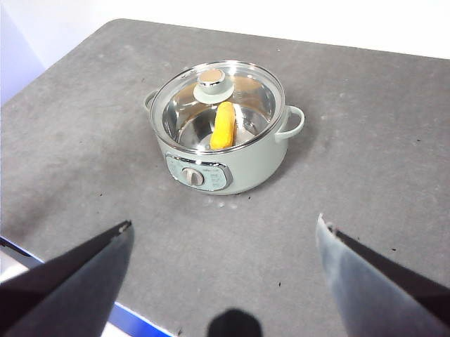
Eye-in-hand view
The lateral offset of the pot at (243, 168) from the gripper fingertips is 2 cm to the right.
The axial distance from the jaws to the pot is 37 cm.
